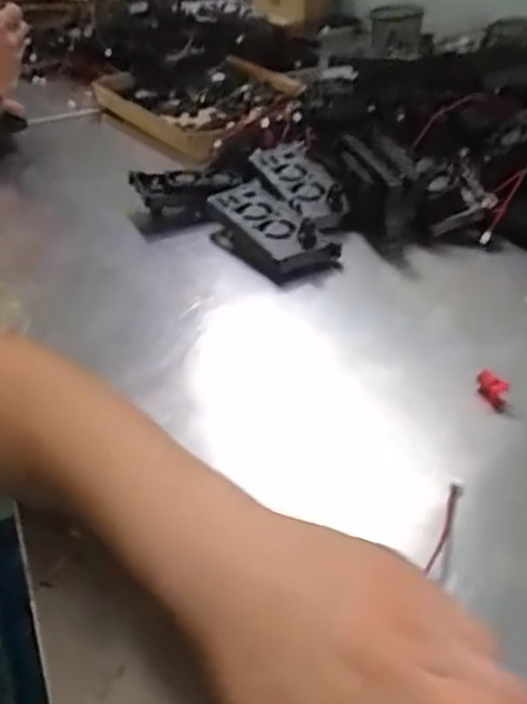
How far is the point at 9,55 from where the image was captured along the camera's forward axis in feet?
2.814

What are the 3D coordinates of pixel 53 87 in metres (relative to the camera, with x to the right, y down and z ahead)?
(-0.371, -0.469, 1.184)

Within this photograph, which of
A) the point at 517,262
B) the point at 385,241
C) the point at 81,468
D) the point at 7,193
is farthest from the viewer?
the point at 7,193

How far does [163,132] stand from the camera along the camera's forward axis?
95.6 centimetres

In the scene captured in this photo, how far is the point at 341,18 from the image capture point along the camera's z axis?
1452mm

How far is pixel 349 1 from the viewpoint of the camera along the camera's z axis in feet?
4.832

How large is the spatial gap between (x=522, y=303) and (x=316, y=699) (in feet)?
1.340

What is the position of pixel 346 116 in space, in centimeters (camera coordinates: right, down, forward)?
(9.6, -27.2, 76.5)

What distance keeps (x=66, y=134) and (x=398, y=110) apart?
1.611ft

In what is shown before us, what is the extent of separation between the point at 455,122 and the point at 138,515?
58.0 centimetres

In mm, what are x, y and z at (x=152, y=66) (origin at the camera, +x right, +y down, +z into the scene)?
(-177, -456, 1061)

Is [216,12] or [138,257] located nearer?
[138,257]

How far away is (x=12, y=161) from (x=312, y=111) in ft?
1.380

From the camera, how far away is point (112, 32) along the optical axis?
1.145 metres

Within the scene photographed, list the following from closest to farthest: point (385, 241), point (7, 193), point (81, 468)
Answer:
point (81, 468) → point (385, 241) → point (7, 193)

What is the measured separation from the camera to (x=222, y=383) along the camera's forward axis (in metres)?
0.659

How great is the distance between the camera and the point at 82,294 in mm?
654

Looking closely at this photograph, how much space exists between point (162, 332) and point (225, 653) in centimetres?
32.6

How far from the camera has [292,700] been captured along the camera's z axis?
0.257 meters

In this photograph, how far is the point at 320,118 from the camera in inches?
30.73

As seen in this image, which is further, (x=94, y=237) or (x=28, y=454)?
(x=94, y=237)

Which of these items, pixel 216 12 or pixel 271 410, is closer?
pixel 271 410

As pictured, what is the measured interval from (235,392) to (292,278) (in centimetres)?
12.5
